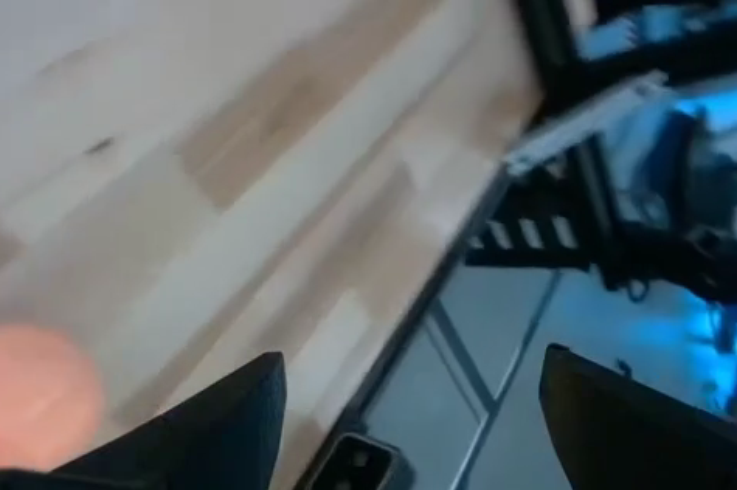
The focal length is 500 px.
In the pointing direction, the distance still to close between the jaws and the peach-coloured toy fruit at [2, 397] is 3.2cm.
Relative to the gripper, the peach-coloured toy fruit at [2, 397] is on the left.
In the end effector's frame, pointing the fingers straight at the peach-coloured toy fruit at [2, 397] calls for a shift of 11.9cm left and 2.8cm down.
